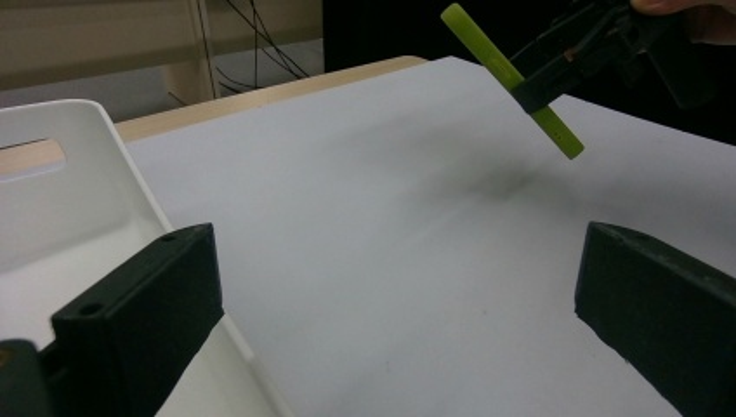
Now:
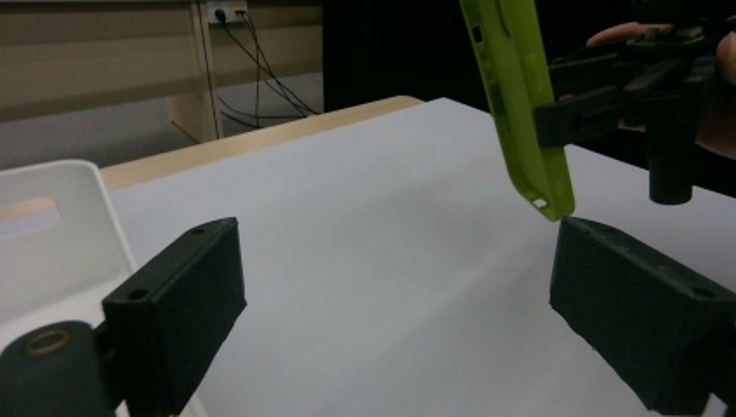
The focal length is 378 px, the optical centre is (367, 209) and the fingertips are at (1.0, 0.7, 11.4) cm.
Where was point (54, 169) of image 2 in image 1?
[59, 108]
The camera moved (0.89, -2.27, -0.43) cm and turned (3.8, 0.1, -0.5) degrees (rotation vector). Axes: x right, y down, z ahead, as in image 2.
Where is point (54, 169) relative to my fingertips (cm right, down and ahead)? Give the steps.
In image 1: (59, 108)
Lens distortion: small
Without the rotation = (59, 108) rotated by (-3.8, -0.1, 0.5) degrees = (63, 132)
Parallax in y = 132 - 169 = -37 px
Pixels from centre = 132 - 209 = -77 px
Depth = (focal length · move down - pixels from centre · move ahead) / parallax = (378 · (-2.27) - (-77) · (-0.43)) / (-37) = (-858.06 - 33.11) / (-37) = -891.17 / (-37) = 24.1 cm
Right of the camera ≈ -20.2 cm
Down from the camera ≈ -2.6 cm
From the fingertips = (right, down, depth) - fingertips = (-20.2, -2.6, 24.1) - (1.0, 0.7, 11.4) = (-21.2, -3.3, 12.7) cm
Between the fingers? no
